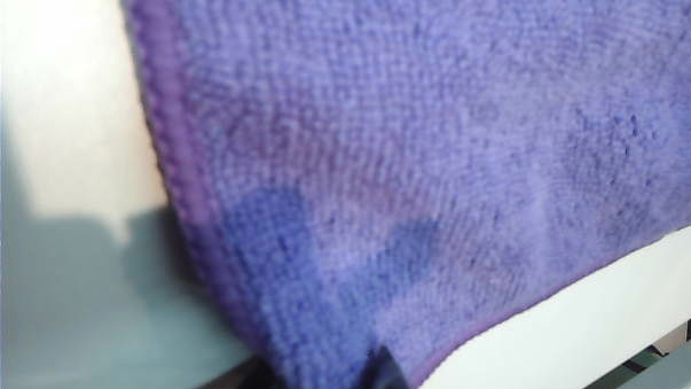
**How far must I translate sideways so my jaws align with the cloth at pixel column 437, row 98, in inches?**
0.8 inches right

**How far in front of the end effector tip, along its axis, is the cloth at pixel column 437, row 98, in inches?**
0.8 inches

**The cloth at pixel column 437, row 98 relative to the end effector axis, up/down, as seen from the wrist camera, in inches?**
1.8 inches up

